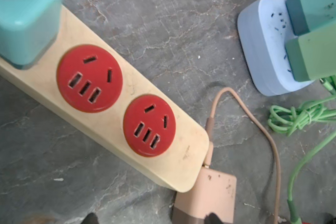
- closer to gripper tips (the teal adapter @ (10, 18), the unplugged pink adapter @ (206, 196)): the unplugged pink adapter
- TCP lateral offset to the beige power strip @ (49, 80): left 5 cm
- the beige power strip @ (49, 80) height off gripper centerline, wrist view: up 5 cm
